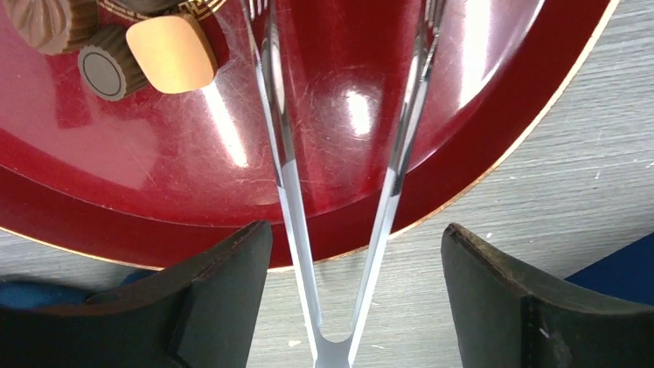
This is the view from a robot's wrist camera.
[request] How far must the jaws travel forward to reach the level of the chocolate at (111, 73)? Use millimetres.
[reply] 35 millimetres.
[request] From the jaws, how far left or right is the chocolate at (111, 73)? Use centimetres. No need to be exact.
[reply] 9 centimetres left.
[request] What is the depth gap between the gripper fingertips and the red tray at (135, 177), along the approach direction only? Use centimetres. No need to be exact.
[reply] 4 centimetres.
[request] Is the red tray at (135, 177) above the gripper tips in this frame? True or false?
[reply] True.
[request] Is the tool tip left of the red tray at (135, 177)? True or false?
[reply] False.
